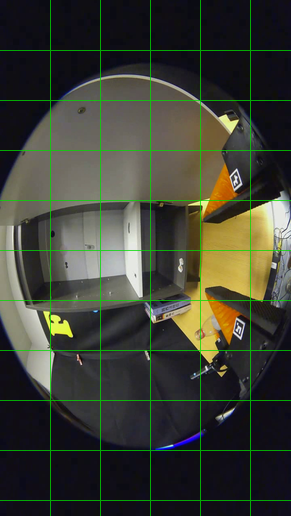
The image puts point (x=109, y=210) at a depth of 0.56 m.
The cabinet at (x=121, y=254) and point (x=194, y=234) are 0.40 m apart.
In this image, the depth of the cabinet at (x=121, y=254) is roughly 0.61 m.
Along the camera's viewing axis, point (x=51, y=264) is 0.50 m out.
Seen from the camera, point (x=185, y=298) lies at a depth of 0.61 m.
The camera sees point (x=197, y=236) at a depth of 0.54 m.
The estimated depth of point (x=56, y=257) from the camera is 0.51 m.
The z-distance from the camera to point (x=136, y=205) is 0.36 m.
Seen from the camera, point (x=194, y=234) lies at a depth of 0.56 m.
